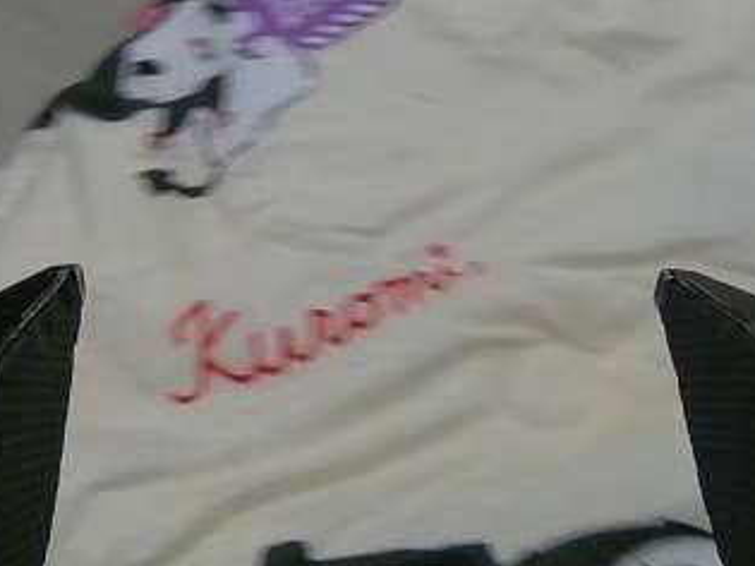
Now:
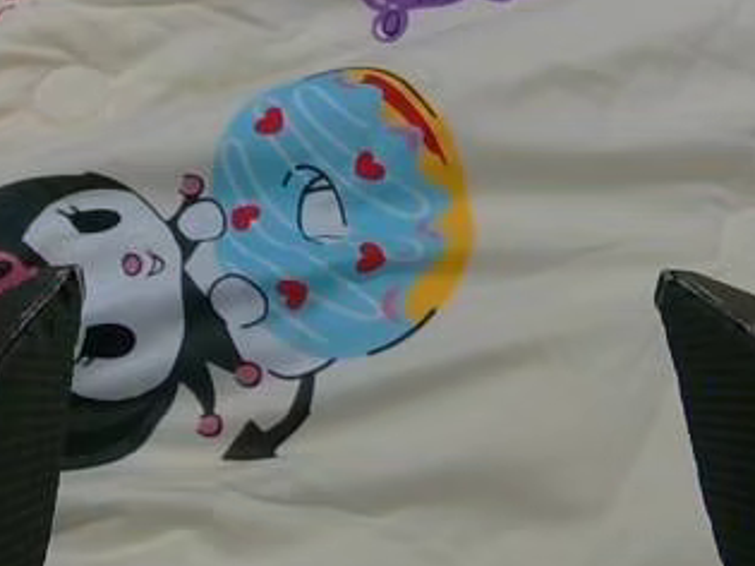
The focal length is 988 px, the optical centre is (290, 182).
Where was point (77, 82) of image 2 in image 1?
[567, 371]
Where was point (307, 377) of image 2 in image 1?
out of view
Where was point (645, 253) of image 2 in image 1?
out of view
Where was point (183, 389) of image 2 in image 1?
out of view
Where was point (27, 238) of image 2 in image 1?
out of view
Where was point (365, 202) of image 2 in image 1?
out of view
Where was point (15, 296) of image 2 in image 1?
on the gripper
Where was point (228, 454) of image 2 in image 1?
out of view
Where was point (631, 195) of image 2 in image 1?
out of view
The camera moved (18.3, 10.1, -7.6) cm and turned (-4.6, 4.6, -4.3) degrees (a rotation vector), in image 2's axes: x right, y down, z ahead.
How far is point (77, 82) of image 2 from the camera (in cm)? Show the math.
Match in image 1: (567, 371)
Lens distortion: small
Corrected for the turn = (567, 371) rotated by (4.6, -4.6, 4.3) degrees = (469, 304)
Shift in x = 469 − 77 = 392 px
Pixels from centre = 469 − 290 = 179 px
Depth = (focal length × move right − pixels from centre × move ahead) / shift = (988 × 18.3 − 179 × (-7.6)) / 392 = (18080.4 − (-1360.4)) / 392 = 19440.8 / 392 = 49.6 cm
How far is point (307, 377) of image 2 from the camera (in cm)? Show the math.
Match in image 1: out of view, so can't triangulate
Depth ≈ 39.3 cm
